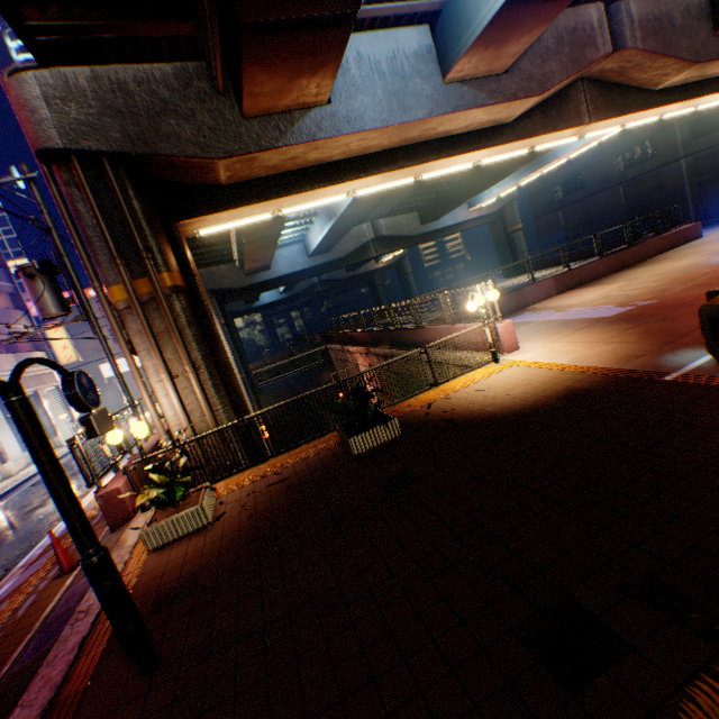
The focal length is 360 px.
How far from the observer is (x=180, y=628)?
4.17m

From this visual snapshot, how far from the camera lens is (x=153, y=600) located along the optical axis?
15.9ft

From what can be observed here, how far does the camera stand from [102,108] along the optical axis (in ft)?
24.1

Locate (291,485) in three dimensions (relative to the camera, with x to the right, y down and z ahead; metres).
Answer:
(-1.30, 2.41, 6.86)

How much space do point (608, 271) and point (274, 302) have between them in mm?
46271

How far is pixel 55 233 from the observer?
11008 mm

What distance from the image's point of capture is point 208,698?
3.22 meters

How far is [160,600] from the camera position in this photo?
4793mm

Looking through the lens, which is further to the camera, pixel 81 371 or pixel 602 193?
pixel 602 193

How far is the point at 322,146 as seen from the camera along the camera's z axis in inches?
356

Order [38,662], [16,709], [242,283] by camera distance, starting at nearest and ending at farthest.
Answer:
[16,709], [38,662], [242,283]

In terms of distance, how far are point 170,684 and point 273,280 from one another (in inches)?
1170

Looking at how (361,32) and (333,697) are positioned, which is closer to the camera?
(333,697)

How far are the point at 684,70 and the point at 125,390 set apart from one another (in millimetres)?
22142

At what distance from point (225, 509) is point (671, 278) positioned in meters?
16.7

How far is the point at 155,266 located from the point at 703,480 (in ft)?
32.9

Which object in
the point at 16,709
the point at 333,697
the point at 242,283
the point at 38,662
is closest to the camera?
the point at 333,697

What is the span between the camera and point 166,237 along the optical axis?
8906 mm

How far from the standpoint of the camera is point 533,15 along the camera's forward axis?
26.4 feet

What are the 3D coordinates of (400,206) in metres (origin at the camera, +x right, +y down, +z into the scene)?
(3.52, -13.16, 30.84)

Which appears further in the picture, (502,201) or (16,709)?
(502,201)

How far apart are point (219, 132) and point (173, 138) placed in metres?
0.98

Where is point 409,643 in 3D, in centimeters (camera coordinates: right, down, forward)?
(43, 245, 311)
